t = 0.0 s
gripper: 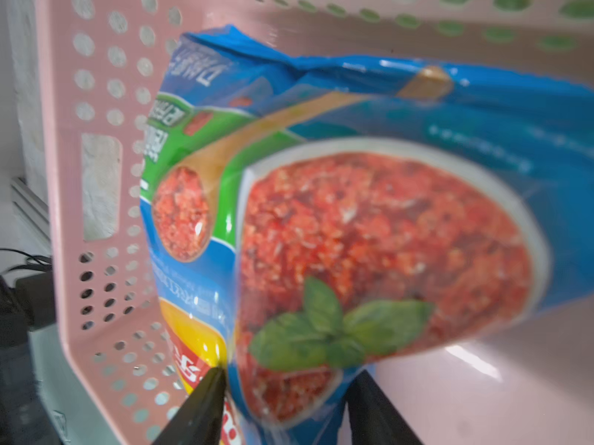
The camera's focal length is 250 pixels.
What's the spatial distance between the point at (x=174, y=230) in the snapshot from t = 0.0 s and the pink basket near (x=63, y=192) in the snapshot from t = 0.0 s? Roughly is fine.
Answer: approx. 120 mm
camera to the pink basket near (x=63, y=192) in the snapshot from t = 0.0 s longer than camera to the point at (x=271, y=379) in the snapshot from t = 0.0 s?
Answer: yes
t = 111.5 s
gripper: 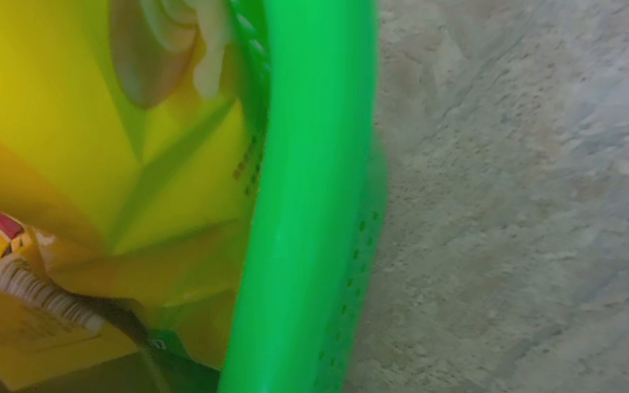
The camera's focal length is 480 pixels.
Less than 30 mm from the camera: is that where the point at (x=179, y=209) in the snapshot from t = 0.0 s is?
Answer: no
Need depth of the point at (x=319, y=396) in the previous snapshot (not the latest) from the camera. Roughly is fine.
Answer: approx. 69 mm
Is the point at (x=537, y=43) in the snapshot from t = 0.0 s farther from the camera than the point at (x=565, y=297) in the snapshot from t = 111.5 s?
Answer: no
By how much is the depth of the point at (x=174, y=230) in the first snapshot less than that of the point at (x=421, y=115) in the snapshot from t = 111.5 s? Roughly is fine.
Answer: 80 mm
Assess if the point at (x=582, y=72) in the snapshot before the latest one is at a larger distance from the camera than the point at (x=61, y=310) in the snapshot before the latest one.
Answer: no
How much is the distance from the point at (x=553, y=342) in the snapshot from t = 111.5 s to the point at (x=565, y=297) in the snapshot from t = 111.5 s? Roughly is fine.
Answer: approx. 11 mm
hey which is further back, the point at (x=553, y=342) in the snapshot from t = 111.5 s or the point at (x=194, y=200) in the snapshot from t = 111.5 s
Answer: the point at (x=553, y=342) in the snapshot from t = 111.5 s
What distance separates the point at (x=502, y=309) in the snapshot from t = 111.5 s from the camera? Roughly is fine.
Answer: approx. 140 mm
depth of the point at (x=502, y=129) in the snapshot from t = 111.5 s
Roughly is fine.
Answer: approx. 147 mm
